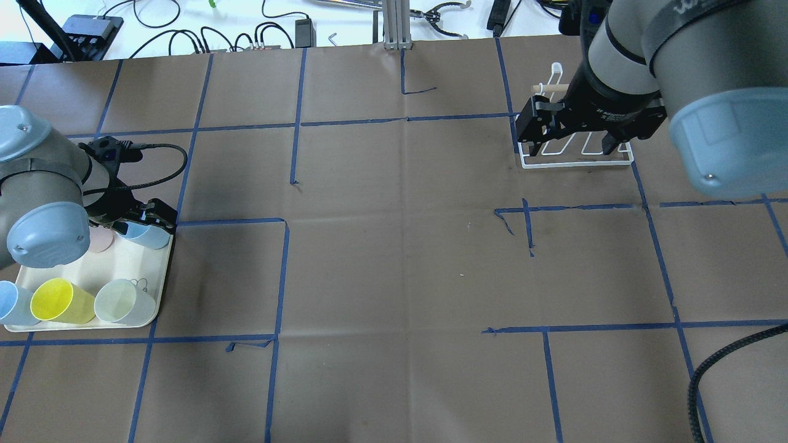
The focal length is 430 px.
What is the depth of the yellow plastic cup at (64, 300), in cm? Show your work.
Real span ≈ 12.0 cm
Opposite edges: (32, 296), (95, 305)
Span in pixels = √((95 - 32)² + (305 - 296)²) = 64 px
Distance = focal length · real span / span in pixels = 430 · 12.0 / 64 = 80.6 cm
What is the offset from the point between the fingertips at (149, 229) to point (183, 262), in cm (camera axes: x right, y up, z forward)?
2.5, -6.8, 7.5
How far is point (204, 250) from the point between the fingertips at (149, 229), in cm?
11.4
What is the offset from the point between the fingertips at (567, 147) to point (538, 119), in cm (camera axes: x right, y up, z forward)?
-6.8, 1.5, -9.3
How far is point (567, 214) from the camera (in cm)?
86.6
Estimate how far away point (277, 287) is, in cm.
83.3
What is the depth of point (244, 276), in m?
0.853
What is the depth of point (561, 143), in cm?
92.9
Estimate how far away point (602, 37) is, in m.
0.354
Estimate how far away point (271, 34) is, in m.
1.227
